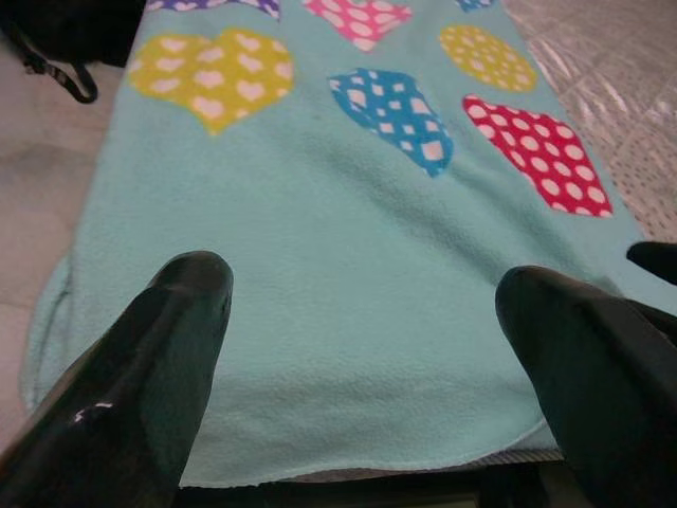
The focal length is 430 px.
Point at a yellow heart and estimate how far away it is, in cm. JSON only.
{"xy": [224, 78], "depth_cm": 32.8}
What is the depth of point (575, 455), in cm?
7.4
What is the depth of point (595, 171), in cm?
44.9
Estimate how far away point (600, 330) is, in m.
0.069
